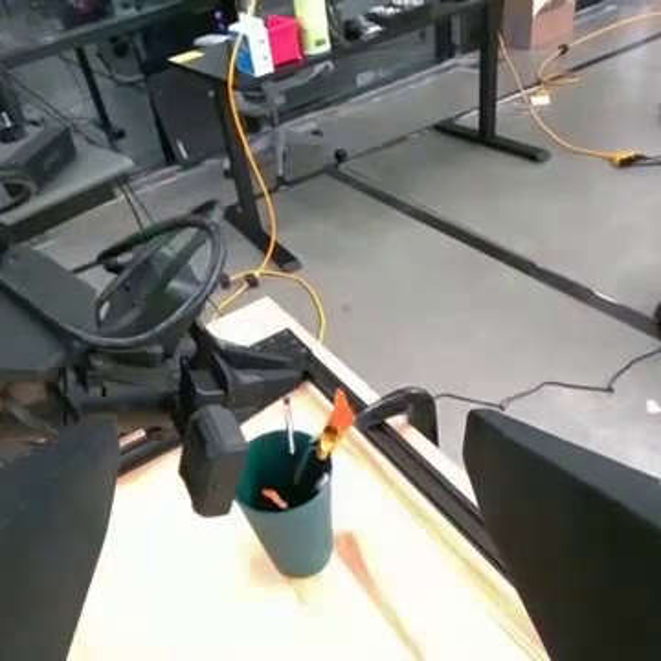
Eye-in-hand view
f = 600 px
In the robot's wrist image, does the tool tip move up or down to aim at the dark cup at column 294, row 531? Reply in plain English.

For the jaws to point directly at the dark cup at column 294, row 531, the camera frame direction is down.

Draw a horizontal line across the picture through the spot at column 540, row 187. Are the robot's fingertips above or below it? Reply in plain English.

The robot's fingertips appear below the spot at column 540, row 187 in the picture.

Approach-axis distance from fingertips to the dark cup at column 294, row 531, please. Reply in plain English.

The along-axis distance from the fingertips to the dark cup at column 294, row 531 works out to 266 mm.

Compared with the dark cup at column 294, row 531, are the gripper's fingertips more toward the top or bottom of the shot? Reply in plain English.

The gripper's fingertips are nearer the top of the shot than the dark cup at column 294, row 531.

